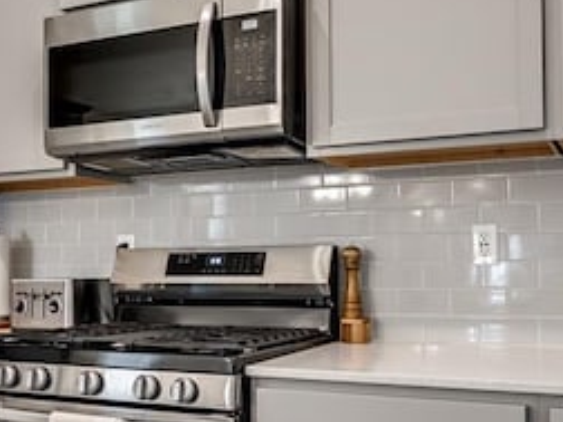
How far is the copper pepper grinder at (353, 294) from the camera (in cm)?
215.2
